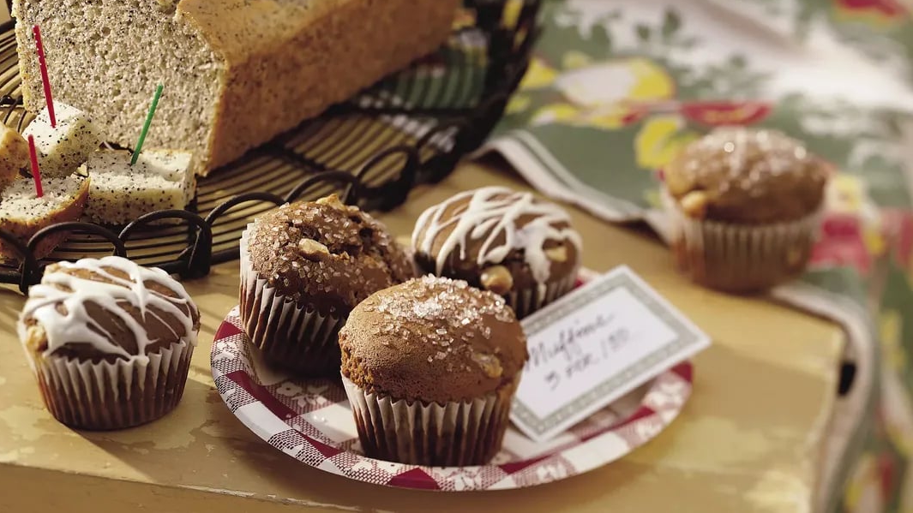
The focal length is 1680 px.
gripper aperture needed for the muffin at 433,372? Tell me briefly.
67mm or so.

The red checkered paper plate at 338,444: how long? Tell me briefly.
Somewhere around 162mm.

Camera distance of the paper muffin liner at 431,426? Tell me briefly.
604mm.

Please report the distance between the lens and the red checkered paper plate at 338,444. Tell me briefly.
626mm from the camera.

